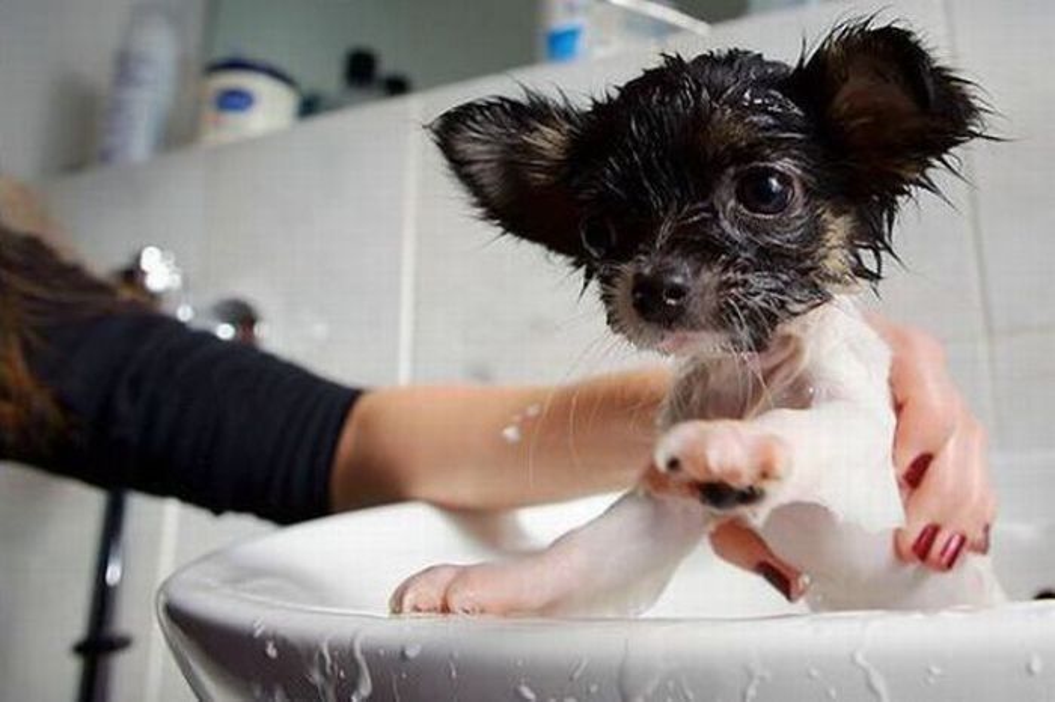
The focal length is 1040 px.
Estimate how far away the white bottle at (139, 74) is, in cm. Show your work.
Edge pixels: (159, 3), (127, 163)
Actual size: about 14.7 cm
Size in the image = sqrt((159 - 127)^2 + (163 - 3)^2) = 163 px
Distance = focal length * actual size / size in the image = 1040 * 14.7 / 163 = 93.8 cm
